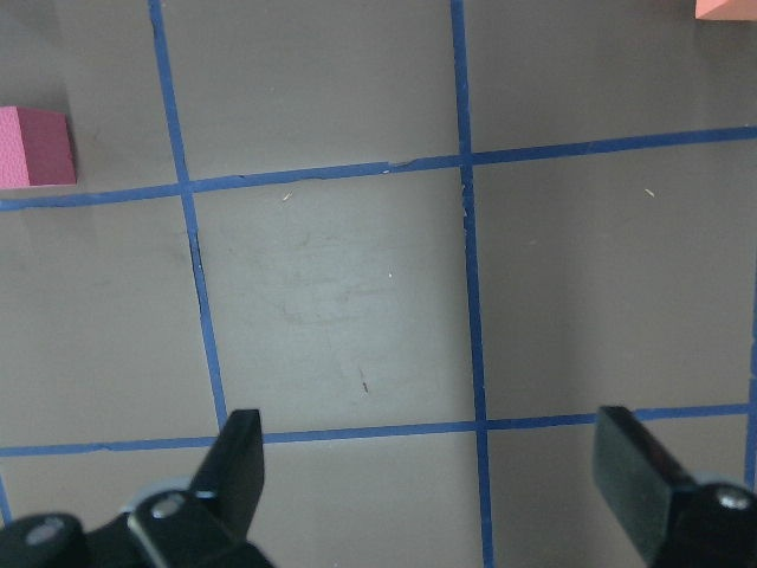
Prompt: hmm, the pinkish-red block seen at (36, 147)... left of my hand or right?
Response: left

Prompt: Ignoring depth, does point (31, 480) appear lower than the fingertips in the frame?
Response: yes

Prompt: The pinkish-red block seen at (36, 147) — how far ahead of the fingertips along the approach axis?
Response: 11.5 in

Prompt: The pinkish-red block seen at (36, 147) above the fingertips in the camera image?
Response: yes

